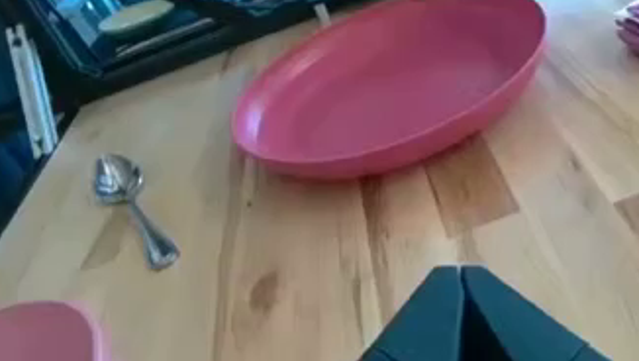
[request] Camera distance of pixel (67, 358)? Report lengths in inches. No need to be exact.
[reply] 12
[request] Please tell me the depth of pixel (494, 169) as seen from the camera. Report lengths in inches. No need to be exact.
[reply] 15
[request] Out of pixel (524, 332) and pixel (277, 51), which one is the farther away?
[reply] pixel (277, 51)
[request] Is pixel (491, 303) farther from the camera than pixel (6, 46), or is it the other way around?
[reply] pixel (6, 46)
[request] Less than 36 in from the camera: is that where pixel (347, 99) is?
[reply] yep
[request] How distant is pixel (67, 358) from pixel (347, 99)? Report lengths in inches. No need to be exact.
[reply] 12
